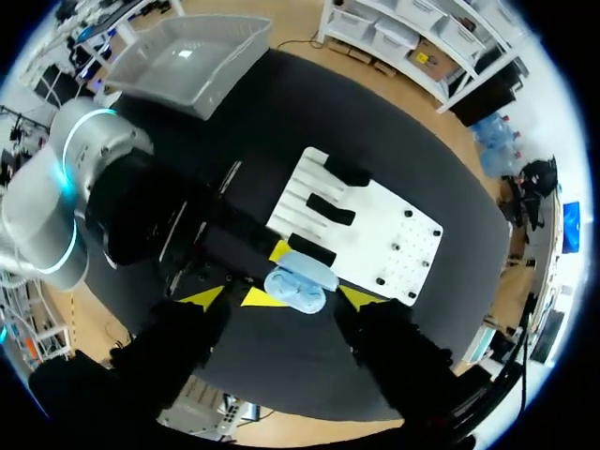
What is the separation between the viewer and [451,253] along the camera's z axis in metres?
0.30

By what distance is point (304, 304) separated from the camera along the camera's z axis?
0.460ft

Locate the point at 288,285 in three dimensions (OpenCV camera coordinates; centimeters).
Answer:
(0.0, 5.0, 14.5)

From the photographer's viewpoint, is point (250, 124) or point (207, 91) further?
point (250, 124)

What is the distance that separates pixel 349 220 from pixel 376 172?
11.4cm

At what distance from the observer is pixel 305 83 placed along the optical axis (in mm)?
303

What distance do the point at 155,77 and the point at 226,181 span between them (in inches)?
16.77

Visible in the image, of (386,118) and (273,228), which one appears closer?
(273,228)

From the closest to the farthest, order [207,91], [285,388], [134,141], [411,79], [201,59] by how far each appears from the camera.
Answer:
[134,141] < [207,91] < [285,388] < [201,59] < [411,79]

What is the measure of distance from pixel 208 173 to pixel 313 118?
0.19 m

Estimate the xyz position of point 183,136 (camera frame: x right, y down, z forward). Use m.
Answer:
(-0.185, -0.145, 0.292)

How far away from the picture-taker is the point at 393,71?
1076 mm

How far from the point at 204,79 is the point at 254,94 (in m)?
0.13

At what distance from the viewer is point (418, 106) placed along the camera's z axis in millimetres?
1125

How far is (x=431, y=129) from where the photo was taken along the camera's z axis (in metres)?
1.12

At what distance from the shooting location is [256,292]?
0.15m

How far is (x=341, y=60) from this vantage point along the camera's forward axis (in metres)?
1.12

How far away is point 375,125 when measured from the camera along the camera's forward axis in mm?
304

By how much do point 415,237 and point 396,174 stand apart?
114 millimetres

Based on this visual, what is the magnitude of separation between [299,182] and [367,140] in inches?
5.67

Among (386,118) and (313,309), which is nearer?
(313,309)

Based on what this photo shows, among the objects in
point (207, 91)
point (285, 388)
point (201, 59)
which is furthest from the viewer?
point (201, 59)

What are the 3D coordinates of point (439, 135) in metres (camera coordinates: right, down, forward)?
(1.184, -0.658, 1.121)
